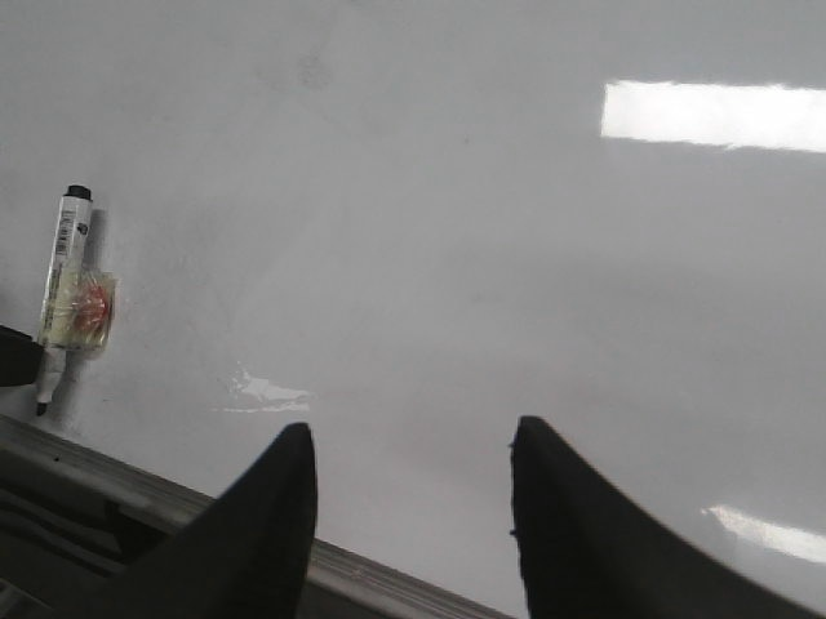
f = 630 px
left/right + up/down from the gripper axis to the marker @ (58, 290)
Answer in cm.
Left by 19.9 cm, then down by 5.2 cm.
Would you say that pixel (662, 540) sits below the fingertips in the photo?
Yes.
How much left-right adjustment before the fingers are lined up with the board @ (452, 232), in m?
Right by 0.019 m.
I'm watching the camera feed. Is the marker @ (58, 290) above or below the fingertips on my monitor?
Above.
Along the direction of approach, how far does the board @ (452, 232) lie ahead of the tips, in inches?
Approximately 7.8 in.
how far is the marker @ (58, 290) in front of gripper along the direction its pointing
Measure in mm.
Approximately 240 mm.
